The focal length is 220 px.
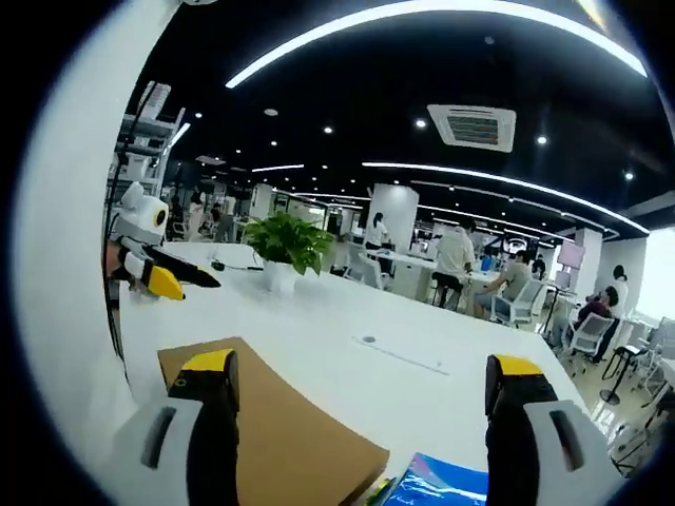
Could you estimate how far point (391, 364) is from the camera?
0.20 metres

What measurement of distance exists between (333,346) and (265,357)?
6.9 centimetres

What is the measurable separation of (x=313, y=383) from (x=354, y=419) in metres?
0.05

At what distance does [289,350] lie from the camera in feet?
0.64

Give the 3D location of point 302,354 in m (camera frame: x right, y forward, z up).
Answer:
(-0.050, 0.194, -0.092)

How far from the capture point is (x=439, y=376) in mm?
198

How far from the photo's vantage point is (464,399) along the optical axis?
185 millimetres

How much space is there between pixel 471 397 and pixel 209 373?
0.25m

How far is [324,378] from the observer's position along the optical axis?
0.18 meters

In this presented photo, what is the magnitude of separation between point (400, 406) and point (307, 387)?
0.09m

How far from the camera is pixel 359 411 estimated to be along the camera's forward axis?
6.82 inches

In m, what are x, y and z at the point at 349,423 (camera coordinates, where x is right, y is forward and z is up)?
(-0.005, 0.165, -0.154)

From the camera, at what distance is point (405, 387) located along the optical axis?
190mm

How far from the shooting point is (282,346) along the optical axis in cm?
19.5

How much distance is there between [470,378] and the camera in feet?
0.65

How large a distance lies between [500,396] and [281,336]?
0.624 ft

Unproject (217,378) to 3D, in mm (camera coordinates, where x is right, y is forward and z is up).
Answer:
(-59, 72, -52)

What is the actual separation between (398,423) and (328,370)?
0.09 metres
